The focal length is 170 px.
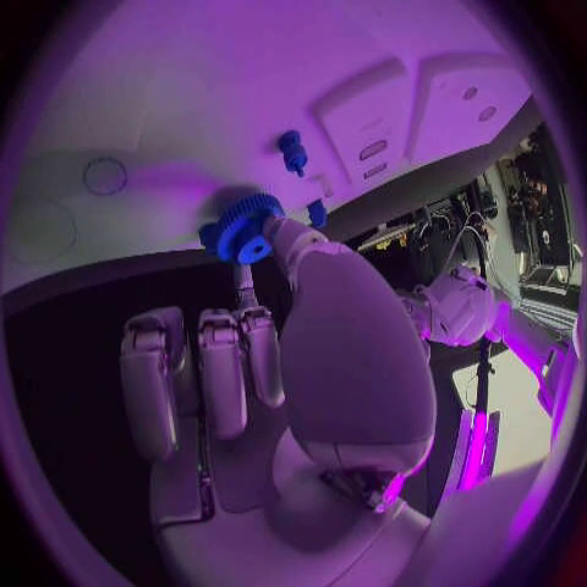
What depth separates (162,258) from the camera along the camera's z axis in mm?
174

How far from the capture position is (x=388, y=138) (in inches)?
3.49

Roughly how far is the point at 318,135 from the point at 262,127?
0.123 ft

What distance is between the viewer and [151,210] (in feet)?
0.27

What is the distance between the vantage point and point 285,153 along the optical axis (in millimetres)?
82

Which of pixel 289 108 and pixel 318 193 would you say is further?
pixel 318 193

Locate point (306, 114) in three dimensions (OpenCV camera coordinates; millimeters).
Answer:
(9, -76, 68)

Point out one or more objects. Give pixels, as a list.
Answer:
- gear (243, 231)

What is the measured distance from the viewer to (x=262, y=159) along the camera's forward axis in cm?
9.2

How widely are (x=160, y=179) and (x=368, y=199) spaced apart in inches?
10.45

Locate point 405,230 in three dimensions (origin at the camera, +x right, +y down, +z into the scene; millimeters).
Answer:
(984, -428, 1156)

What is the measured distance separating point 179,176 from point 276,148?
0.06 metres

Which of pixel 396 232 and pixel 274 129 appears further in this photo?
pixel 396 232

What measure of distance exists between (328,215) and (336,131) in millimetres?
175

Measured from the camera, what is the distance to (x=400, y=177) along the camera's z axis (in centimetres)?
17.3

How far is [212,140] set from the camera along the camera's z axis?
2.48 inches

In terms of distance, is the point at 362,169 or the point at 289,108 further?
the point at 362,169

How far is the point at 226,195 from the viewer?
110 millimetres
